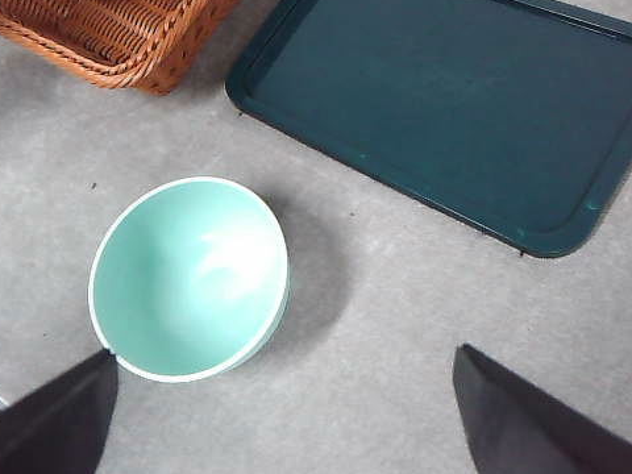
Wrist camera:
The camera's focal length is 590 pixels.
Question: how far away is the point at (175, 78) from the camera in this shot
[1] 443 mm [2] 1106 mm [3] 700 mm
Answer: 1

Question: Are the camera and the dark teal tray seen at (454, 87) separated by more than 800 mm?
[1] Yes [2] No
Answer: 2

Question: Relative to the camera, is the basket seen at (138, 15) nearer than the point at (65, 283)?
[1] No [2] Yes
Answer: 1

